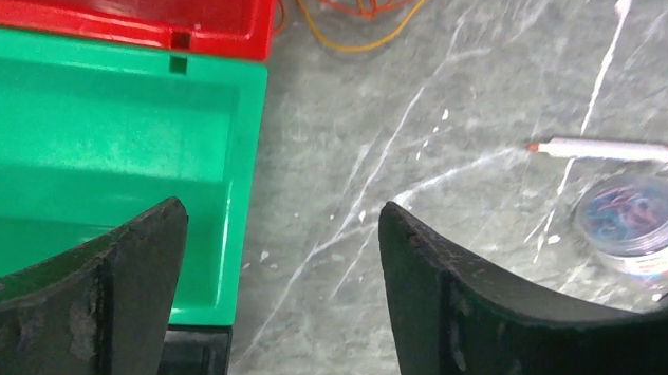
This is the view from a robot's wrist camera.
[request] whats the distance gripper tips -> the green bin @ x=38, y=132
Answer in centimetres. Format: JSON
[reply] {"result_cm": 17.4}
